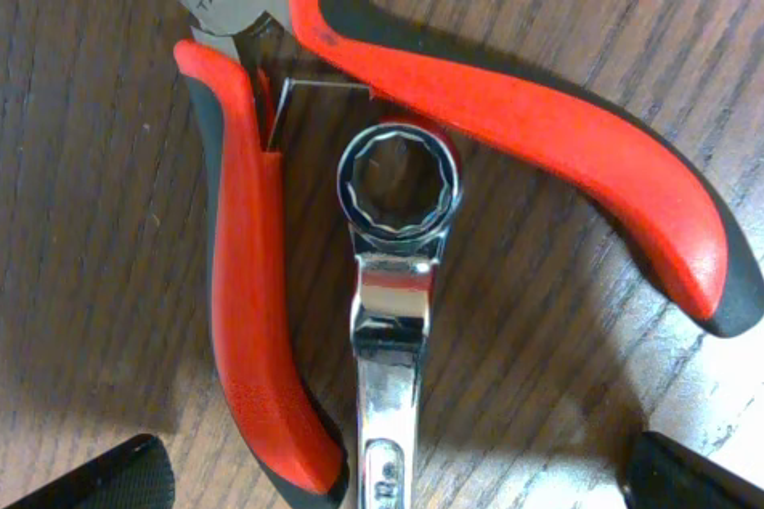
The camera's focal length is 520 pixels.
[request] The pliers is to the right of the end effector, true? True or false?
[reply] true
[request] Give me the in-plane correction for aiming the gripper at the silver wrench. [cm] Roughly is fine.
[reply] right by 0 cm and up by 4 cm
